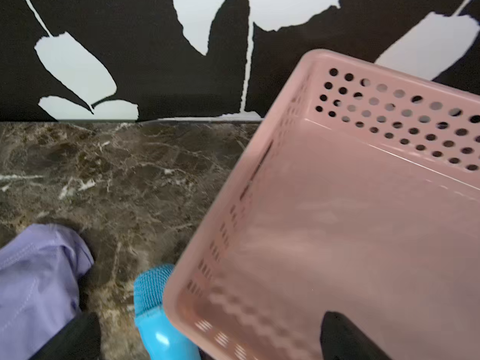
In this image, the blue microphone near (173, 351) sits on the gripper's left.
Seen from the hand camera, aiming at the blue microphone near (173, 351) calls for a shift down.
In the gripper's forward direction, the gap from the tips to the pink basket near (393, 208) measures 146mm.
Along the tool axis, the blue microphone near (173, 351) sits beyond the tool tip by 48mm.
For the fingers to line up with the pink basket near (393, 208), the hand should shift 179mm right.
